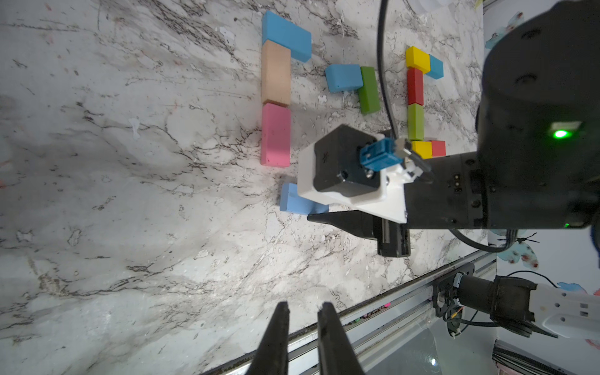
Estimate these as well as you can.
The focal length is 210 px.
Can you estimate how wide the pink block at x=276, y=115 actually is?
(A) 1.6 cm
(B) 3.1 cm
B

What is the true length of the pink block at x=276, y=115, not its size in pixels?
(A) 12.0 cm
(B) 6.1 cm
B

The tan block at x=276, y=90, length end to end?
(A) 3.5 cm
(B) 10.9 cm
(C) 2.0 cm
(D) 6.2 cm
D

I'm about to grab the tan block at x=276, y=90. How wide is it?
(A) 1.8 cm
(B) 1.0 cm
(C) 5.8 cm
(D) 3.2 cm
D

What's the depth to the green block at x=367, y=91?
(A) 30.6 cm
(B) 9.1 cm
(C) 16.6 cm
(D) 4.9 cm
A

